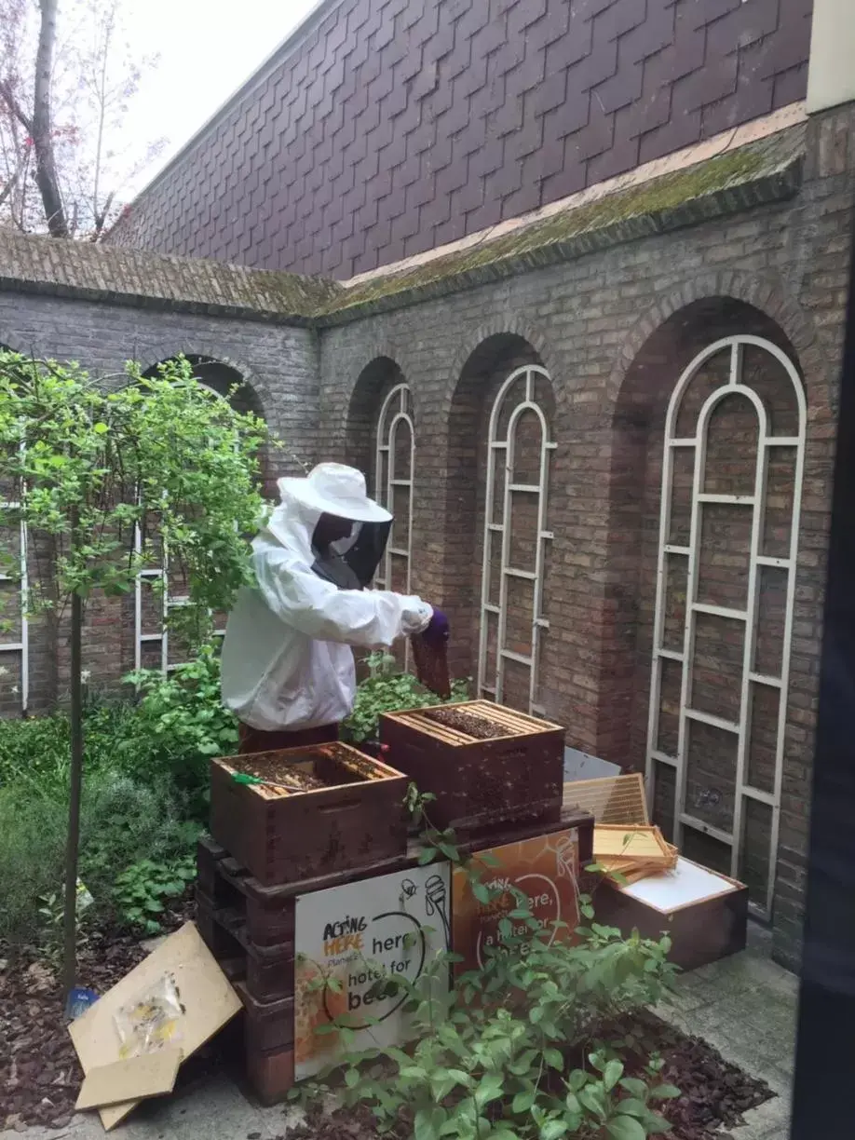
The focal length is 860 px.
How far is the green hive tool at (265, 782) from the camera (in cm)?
317.8
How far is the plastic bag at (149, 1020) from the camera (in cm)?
315.2
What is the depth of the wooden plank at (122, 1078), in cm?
298.0
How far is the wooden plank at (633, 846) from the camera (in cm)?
442.6
